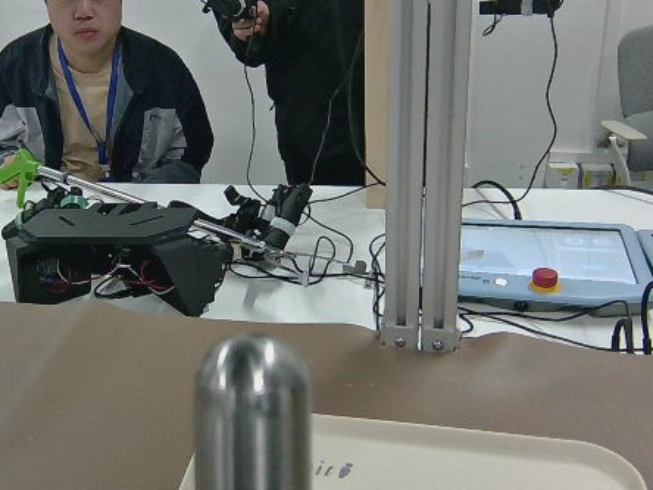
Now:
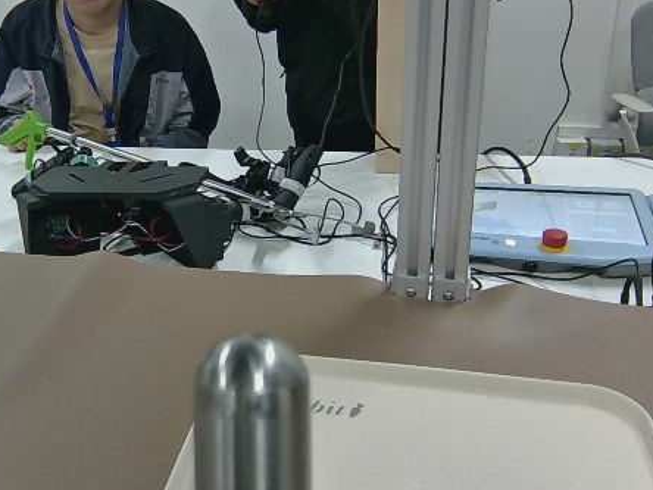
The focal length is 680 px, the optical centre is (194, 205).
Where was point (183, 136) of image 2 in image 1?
[176, 169]
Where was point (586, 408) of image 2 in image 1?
[576, 466]
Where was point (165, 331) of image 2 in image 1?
[153, 386]
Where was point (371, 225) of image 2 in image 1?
[362, 264]
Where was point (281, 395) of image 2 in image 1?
on the gripper
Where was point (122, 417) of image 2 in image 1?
[109, 480]
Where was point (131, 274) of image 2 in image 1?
[120, 324]
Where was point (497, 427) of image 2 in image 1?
[487, 488]
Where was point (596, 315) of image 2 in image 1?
[586, 364]
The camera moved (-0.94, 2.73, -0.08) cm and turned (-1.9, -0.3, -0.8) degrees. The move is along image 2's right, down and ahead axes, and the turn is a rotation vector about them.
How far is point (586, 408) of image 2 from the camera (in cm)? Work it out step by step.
Match in image 1: (576, 466)
Lens distortion: small
Without the rotation = (576, 466) rotated by (1.9, 0.3, 0.8) degrees = (573, 446)
Shift in y = 446 - 408 = 38 px
Pixels from centre = 446 - 205 = 241 px
Depth = (focal length · move down - pixels from centre · move ahead) / shift = (680 · 2.73 - 241 · (-0.08)) / 38 = (1856.4 - (-19.28)) / 38 = 1875.68 / 38 = 49.4 cm
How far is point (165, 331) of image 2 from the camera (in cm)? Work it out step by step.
Match in image 1: (153, 386)
Lens distortion: small
Without the rotation = (153, 386) rotated by (1.9, 0.3, 0.8) degrees = (155, 361)
Shift in y = 361 - 331 = 30 px
Pixels from centre = 361 - 205 = 156 px
Depth = (focal length · move down - pixels from centre · move ahead) / shift = (680 · 2.73 - 156 · (-0.08)) / 30 = (1856.4 - (-12.48)) / 30 = 1868.88 / 30 = 62.3 cm
